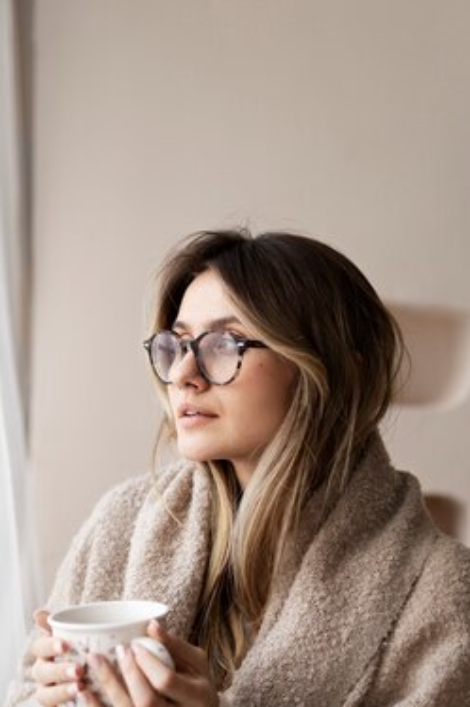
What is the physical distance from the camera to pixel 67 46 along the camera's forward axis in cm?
209

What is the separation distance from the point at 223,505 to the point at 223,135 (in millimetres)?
998

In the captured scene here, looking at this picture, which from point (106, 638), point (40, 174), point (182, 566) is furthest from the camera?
point (40, 174)

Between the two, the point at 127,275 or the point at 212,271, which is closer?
the point at 212,271

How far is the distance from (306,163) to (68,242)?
0.46 meters

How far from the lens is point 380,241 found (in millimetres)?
2187

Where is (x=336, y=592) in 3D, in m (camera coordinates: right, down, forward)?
(0.11, 0.25, 1.20)

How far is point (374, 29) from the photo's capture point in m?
2.19

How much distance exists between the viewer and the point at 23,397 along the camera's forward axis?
6.99 feet

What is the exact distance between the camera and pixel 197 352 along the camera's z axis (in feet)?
4.05

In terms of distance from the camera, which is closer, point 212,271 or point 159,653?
point 159,653

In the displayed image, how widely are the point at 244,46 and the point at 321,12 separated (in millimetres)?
161

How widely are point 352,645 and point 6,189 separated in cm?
109

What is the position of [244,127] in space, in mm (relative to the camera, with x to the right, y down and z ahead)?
(17, -412, 2142)

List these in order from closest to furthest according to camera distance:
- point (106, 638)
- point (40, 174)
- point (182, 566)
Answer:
point (106, 638), point (182, 566), point (40, 174)

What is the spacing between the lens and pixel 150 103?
211 cm

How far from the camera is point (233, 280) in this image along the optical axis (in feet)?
4.10

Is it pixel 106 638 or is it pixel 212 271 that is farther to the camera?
pixel 212 271

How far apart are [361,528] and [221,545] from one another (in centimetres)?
16

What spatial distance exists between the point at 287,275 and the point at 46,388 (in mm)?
911

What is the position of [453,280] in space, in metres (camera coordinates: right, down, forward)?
(0.42, -0.14, 2.21)

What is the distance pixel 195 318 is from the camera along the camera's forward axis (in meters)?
1.26

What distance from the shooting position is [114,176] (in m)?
2.09
